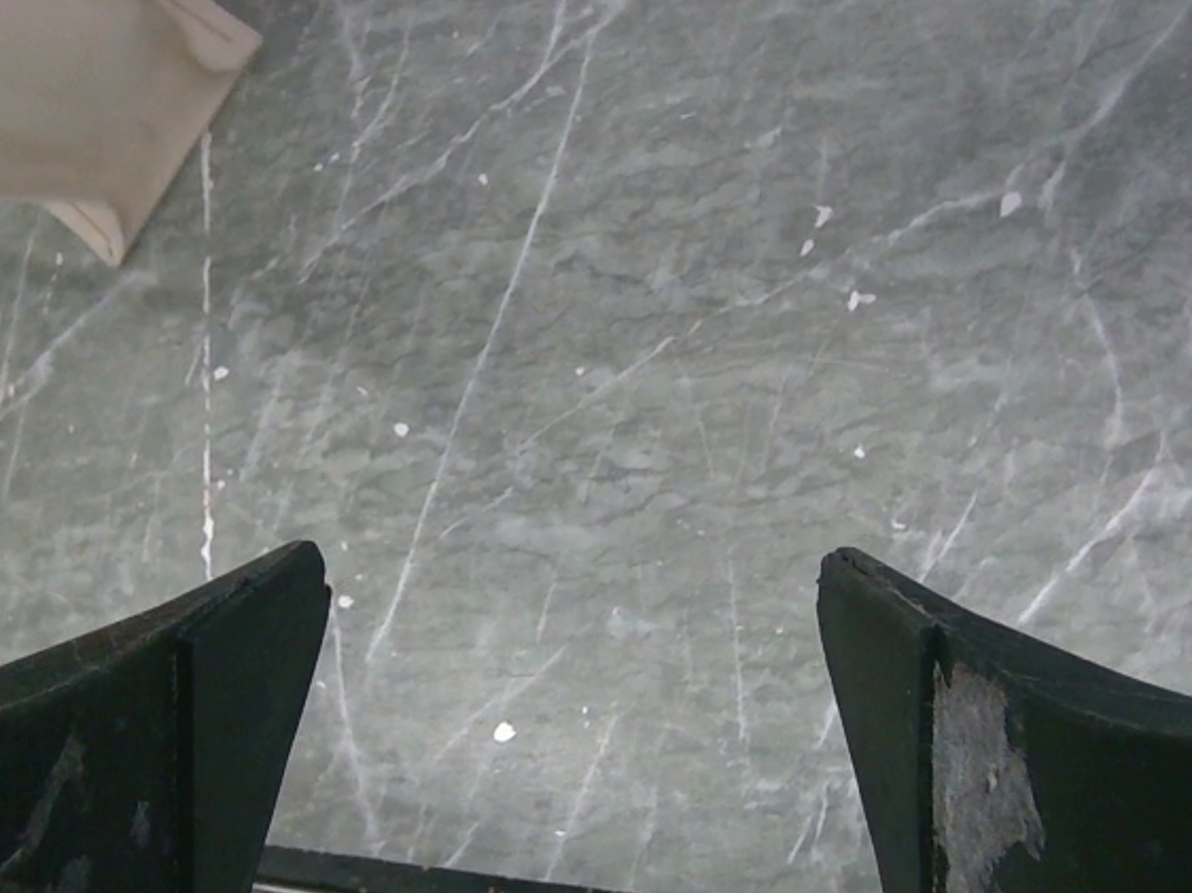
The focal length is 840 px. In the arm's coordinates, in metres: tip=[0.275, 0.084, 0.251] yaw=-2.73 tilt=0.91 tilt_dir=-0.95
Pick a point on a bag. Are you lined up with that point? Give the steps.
Bag: at (68, 83)
Spot straight below the gripper: (736, 496)
Offset right in the picture: about -0.323 m
Offset up in the picture: about 0.203 m
Picture right, in the arm's axes = (cos(yaw), sin(yaw)) = (cos(-2.73), sin(-2.73)) = (-0.916, -0.400)
Picture up, in the arm's axes = (-sin(yaw), cos(yaw)) = (0.400, -0.916)
Move = offset right * picture right + offset up * picture up = -0.323 * (-0.916, -0.400) + 0.203 * (0.400, -0.916) = (0.377, -0.057) m
Goal = tip + move = (0.275, 0.084) + (0.377, -0.057) = (0.652, 0.027) m
Distance to move = sqrt(0.377^2 + (-0.057)^2) = 0.381 m
Lined up (within 0.02 m)? 0.381 >= 0.02, so no
